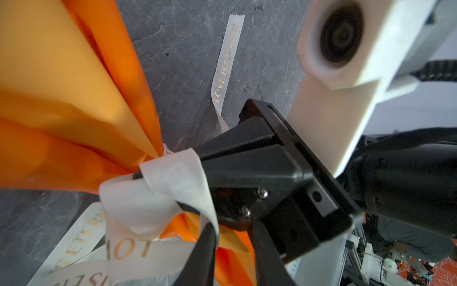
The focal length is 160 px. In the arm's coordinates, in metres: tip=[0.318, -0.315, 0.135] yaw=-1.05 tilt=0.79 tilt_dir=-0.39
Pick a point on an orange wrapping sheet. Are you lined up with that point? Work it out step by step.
Orange wrapping sheet: at (80, 127)
Where the gripper would land, going straight down: (219, 226)
Gap right in the picture ≈ -0.067 m
Gap up in the picture ≈ 0.058 m
Picture right, in the arm's axes = (cos(yaw), sin(yaw)) = (cos(-1.05), sin(-1.05)) = (0.498, -0.867)
Picture up, in the arm's axes = (-sin(yaw), cos(yaw)) = (0.867, 0.498)
Move = gap right · picture right + gap up · picture up = -0.067 · (0.498, -0.867) + 0.058 · (0.867, 0.498) = (0.017, 0.087) m
Goal = tip + move = (0.318, -0.315) + (0.017, 0.087) = (0.335, -0.228) m
Length of the move = √(0.017² + 0.087²) = 0.089 m
Lined up (within 0.02 m)? 0.089 ≥ 0.02, so no
